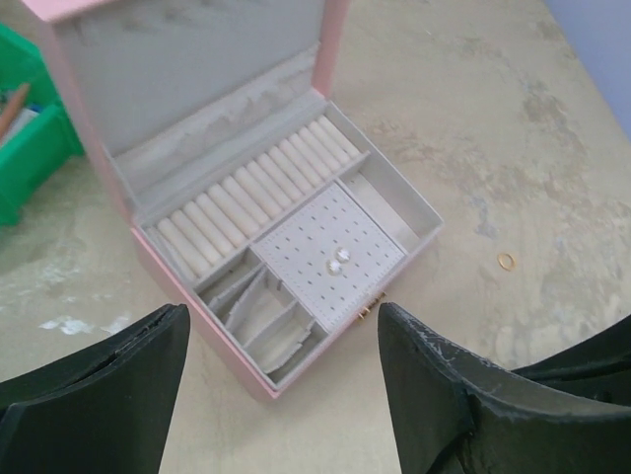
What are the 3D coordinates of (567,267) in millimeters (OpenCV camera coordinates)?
(322, 39, 547)

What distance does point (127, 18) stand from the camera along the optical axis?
22.4 centimetres

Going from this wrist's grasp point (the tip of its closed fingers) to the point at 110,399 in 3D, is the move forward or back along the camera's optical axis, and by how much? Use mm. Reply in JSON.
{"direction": "back", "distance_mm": 62}

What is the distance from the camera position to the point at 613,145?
2.194ft

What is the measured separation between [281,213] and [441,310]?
0.720 feet

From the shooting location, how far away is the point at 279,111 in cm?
39.7

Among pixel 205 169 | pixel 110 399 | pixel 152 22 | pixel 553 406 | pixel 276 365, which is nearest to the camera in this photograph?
pixel 553 406

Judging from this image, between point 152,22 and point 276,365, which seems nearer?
point 152,22

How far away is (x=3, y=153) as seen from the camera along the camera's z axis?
0.313 meters

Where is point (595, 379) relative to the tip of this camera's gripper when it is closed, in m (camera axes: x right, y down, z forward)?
(0.167, 0.053, 0.089)

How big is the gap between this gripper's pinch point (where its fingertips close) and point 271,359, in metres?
0.204

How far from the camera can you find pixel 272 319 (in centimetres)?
32.8

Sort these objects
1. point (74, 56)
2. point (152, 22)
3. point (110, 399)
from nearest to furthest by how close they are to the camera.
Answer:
point (110, 399) < point (74, 56) < point (152, 22)

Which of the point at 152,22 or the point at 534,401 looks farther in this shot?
the point at 152,22

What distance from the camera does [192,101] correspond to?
30.8 centimetres

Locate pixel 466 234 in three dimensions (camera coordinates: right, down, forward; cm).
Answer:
(18.3, -0.3, 51.7)

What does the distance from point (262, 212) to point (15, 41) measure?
255 mm

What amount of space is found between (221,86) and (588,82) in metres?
0.667

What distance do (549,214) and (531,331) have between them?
170mm

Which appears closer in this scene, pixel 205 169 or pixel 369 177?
pixel 205 169

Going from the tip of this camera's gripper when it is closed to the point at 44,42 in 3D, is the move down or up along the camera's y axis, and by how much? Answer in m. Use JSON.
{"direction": "up", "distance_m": 0.118}

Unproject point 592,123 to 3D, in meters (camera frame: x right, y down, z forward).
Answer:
(0.434, -0.177, 0.673)

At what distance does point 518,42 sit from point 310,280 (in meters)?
0.591

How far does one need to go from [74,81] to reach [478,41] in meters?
0.631

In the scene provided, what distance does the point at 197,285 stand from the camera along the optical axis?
0.321 metres

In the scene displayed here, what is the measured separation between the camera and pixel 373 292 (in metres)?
0.360

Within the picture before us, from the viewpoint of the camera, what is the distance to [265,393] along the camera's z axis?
12.61 inches
